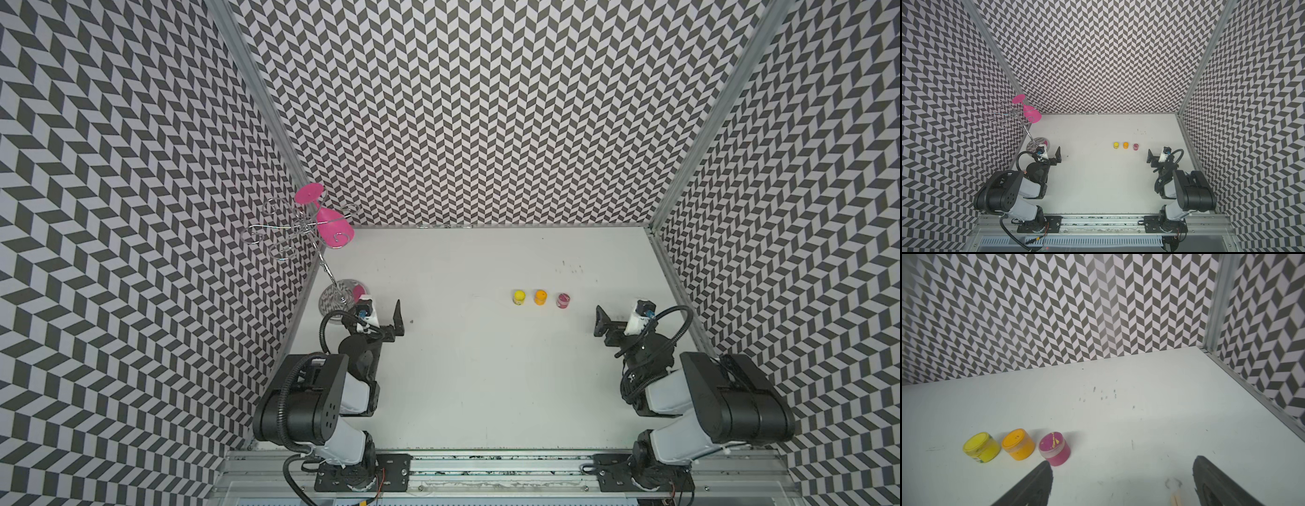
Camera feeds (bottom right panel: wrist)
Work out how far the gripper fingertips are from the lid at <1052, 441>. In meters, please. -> 0.147 m
